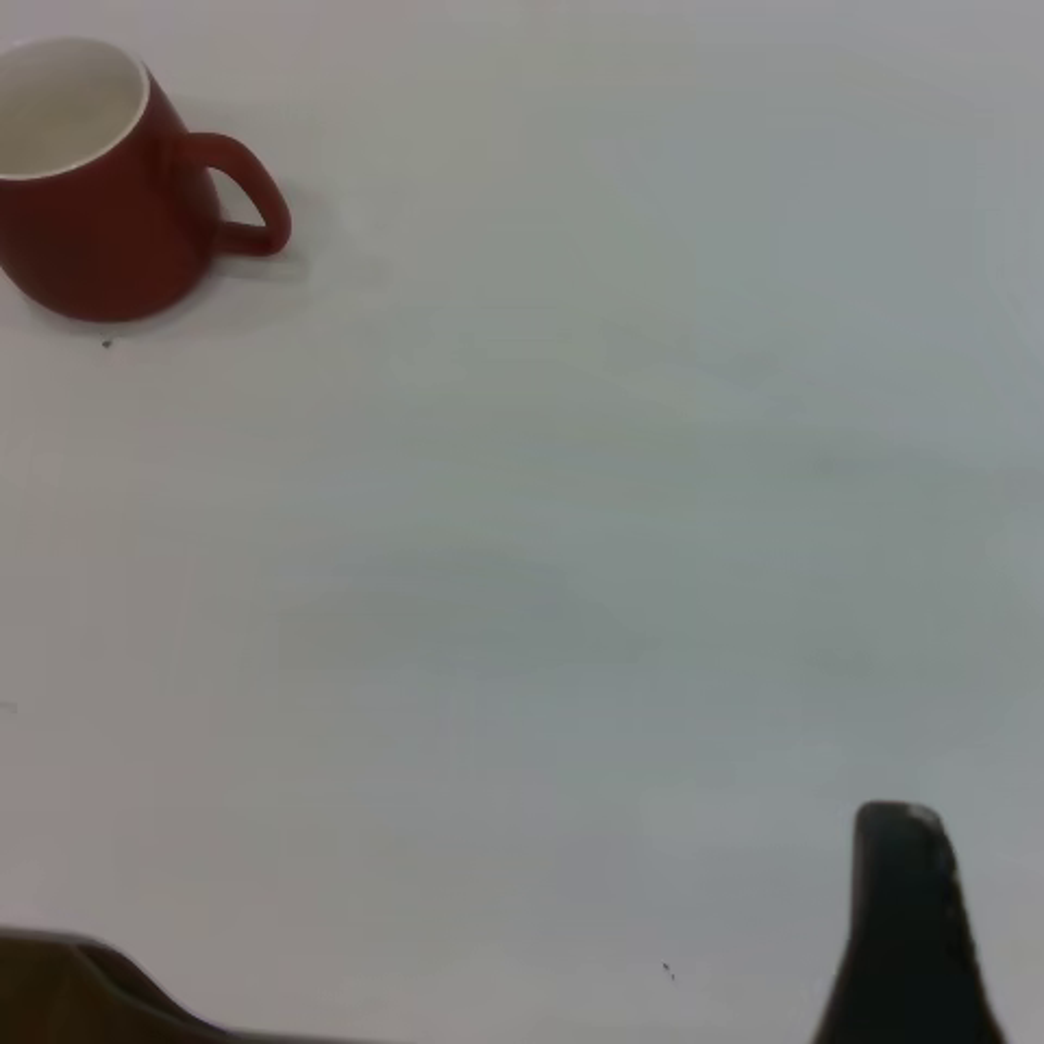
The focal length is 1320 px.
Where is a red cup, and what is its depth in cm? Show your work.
Location: (114, 229)
Edge pixels: (145, 66), (145, 314)
Apparent size = 314 - 66 = 248 px
Actual size ≈ 10.6 cm
Depth = focal length * actual size / apparent size = 1320 * 10.6 / 248 = 56.4 cm
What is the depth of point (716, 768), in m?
0.484
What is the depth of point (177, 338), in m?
0.574
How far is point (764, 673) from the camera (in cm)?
50.2
